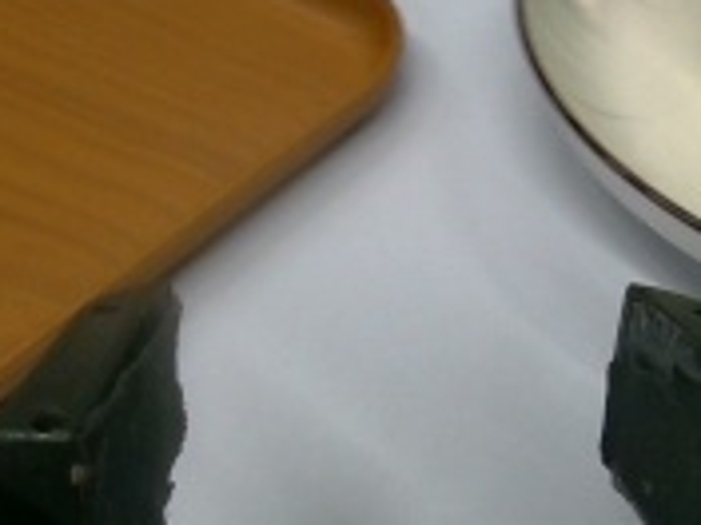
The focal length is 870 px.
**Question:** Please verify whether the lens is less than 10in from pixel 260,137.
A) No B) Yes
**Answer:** B) Yes

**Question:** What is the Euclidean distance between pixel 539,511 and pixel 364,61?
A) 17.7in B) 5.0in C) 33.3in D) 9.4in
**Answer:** B) 5.0in

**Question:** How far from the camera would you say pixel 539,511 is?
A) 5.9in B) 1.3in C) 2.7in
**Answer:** A) 5.9in

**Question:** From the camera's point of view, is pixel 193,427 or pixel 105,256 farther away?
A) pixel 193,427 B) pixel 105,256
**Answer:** B) pixel 105,256

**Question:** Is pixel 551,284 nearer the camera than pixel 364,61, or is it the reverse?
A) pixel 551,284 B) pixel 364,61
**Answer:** A) pixel 551,284

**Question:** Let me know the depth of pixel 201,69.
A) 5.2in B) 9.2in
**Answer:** B) 9.2in

